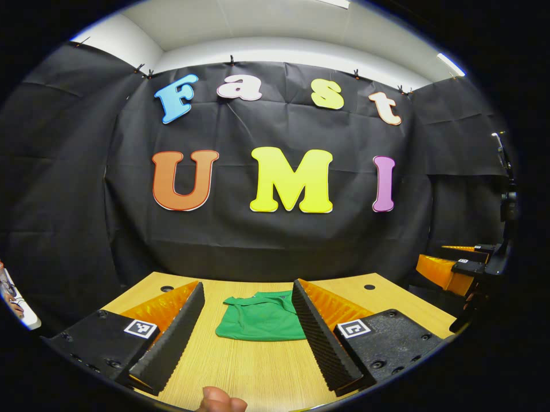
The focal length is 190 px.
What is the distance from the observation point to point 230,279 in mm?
702

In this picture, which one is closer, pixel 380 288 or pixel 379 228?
pixel 380 288

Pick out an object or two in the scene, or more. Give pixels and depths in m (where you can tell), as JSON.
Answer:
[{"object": "wooden table", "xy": [252, 366]}, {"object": "green shirt", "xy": [261, 318], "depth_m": 0.413}]

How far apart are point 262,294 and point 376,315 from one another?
583 millimetres

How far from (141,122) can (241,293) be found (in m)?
1.016

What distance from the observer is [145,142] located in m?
0.666

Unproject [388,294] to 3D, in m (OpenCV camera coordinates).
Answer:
(0.441, 0.367, 0.511)

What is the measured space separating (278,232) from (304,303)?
0.602 metres

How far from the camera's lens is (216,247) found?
687 millimetres

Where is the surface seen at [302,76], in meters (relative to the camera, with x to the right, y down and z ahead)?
(0.181, -0.788, 0.750)

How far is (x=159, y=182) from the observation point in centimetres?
66.5

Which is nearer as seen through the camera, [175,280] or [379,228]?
[175,280]

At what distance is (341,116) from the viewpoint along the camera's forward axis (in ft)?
2.456

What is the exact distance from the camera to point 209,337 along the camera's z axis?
312mm

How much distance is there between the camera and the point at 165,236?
25.82 inches

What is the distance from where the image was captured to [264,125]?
2.397 ft

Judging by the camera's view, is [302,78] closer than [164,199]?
No

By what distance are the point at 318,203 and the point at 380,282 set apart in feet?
1.556
